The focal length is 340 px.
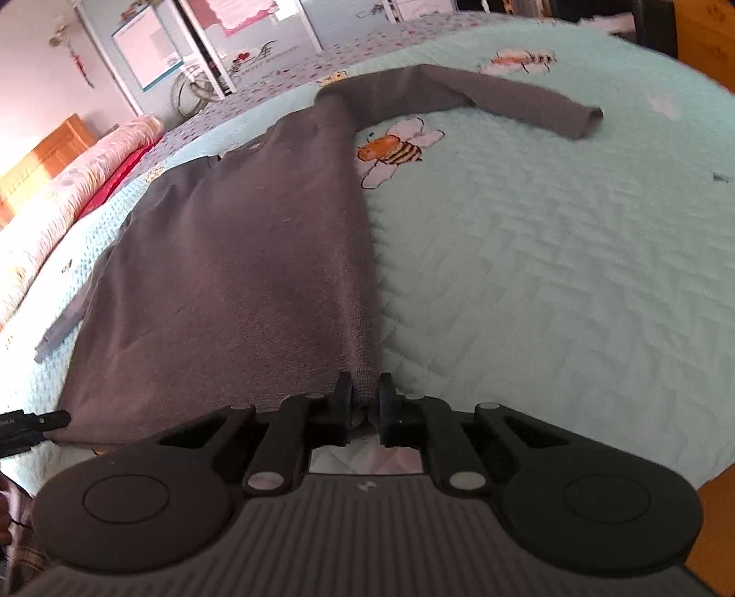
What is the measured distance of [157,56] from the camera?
1613mm

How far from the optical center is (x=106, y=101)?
1620 mm

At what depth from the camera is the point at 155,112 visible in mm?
1922

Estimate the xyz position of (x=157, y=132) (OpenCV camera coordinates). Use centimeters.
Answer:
(-110.9, -89.6, 139.3)

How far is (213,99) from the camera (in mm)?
1969

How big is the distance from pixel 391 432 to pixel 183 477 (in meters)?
0.053

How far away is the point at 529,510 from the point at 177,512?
0.204 feet

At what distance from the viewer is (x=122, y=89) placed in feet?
5.588

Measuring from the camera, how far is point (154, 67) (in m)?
1.669

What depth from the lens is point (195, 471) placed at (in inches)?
2.20

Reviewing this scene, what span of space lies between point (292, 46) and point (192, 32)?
741mm

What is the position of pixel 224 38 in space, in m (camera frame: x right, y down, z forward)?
(-0.980, -1.778, 1.657)

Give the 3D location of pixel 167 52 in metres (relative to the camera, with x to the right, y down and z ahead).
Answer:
(-1.411, -1.752, 1.614)

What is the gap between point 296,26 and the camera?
169.9 cm

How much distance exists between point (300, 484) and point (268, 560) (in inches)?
0.68

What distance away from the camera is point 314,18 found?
5.495 feet

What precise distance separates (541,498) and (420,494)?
0.074 ft

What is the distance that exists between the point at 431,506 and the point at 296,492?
2.4 centimetres
